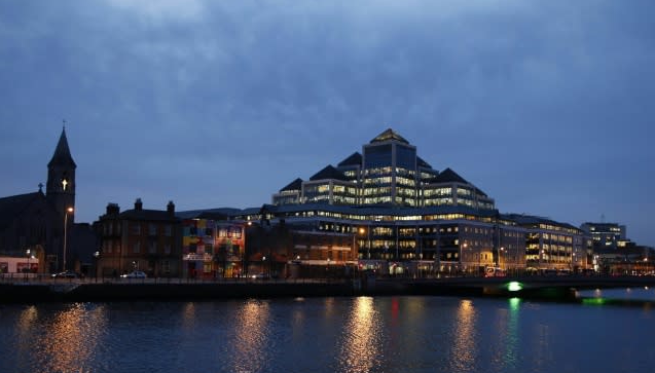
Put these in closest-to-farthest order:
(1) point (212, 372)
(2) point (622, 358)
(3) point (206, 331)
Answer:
(1) point (212, 372)
(2) point (622, 358)
(3) point (206, 331)

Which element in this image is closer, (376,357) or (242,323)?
(376,357)

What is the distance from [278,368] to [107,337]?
64.5 ft

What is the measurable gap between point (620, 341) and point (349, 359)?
29544mm

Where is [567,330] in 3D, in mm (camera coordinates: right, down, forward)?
(25940, 15611, 80106)

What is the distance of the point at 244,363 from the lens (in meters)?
53.4

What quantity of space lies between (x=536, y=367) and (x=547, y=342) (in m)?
15.1

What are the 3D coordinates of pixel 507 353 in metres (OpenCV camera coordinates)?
(14.92, 13.92, 61.20)

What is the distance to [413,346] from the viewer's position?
6424 centimetres

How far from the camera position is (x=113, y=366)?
50.6 meters

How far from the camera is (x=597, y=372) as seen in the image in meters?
52.9

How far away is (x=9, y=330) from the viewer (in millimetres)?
65673

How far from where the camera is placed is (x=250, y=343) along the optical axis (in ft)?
207

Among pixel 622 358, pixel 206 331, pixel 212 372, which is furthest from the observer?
pixel 206 331

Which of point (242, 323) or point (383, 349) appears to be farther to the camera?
point (242, 323)

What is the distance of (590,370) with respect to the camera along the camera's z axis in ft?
177

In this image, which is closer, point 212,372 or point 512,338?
point 212,372

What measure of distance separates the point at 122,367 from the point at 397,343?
25.9 meters

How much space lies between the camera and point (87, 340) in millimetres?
61319

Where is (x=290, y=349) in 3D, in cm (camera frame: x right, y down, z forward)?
(-306, 1349, 6039)

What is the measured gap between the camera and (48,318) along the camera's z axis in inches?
3023

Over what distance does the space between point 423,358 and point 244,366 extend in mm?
14733

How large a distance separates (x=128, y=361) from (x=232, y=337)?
1496cm
